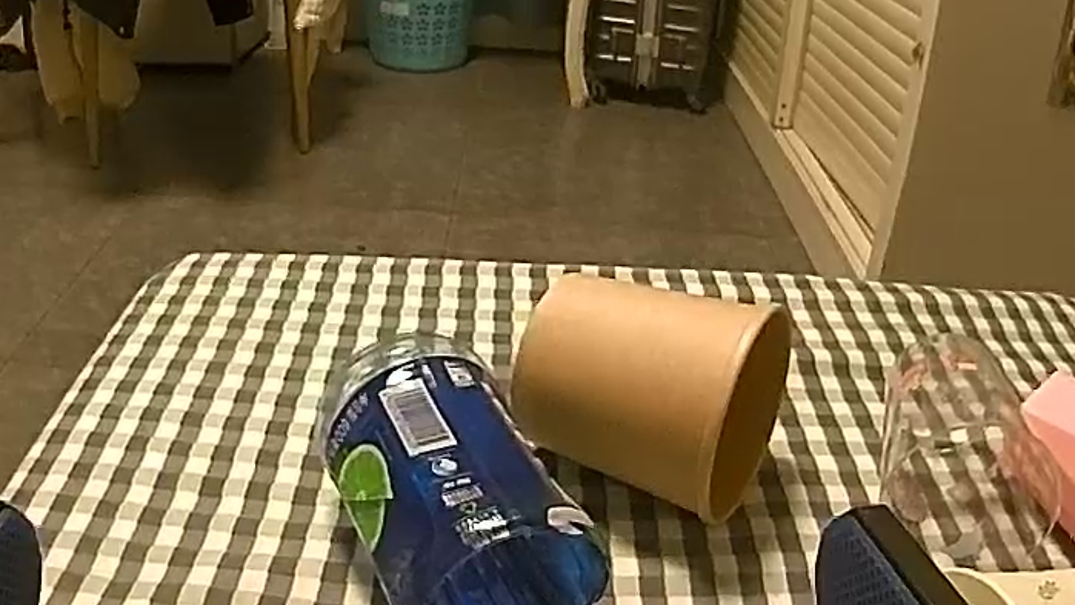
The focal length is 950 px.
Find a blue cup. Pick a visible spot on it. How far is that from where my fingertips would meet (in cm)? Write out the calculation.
Where the fingertips would meet: pixel (423, 489), depth ≈ 13.1 cm
Blue cup: pixel (469, 511), depth ≈ 26.9 cm
Forward = object depth - fingertip depth = 26.9 - 13.1 = 13.8 cm
Right of the fingertips ≈ 1.3 cm
Down from the fingertips ≈ 4.4 cm
Total distance = √(forward² + right² + down²) = √(13.8² + 1.3² + 4.4²) = 14.5 cm
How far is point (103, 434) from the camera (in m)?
0.389
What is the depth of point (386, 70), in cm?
259.9
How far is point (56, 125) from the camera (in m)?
2.192
